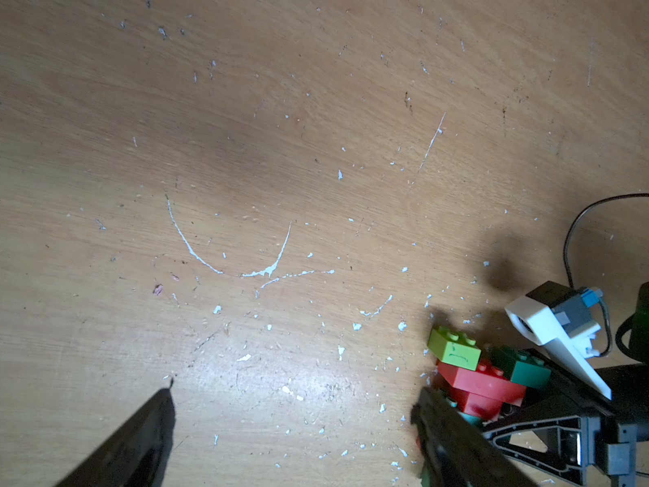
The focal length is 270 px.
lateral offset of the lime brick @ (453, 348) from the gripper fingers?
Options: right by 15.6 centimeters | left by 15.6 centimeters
right by 15.6 centimeters
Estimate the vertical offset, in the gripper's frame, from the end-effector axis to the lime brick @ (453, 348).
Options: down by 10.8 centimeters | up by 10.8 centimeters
down by 10.8 centimeters
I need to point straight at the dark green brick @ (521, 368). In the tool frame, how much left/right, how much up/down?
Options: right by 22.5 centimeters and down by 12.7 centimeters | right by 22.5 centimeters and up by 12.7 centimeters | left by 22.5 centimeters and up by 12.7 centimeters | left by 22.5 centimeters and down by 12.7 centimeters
right by 22.5 centimeters and down by 12.7 centimeters
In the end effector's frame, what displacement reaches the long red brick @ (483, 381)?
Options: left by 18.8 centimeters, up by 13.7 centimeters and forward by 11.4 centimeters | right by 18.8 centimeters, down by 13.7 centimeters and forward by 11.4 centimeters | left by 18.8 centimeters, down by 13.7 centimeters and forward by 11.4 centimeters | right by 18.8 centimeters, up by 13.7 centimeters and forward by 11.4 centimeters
right by 18.8 centimeters, down by 13.7 centimeters and forward by 11.4 centimeters
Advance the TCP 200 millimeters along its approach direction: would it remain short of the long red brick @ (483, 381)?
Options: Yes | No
No
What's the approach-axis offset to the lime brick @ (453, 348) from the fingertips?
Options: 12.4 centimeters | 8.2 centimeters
12.4 centimeters
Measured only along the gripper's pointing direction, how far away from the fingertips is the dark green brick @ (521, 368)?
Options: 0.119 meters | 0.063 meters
0.119 meters
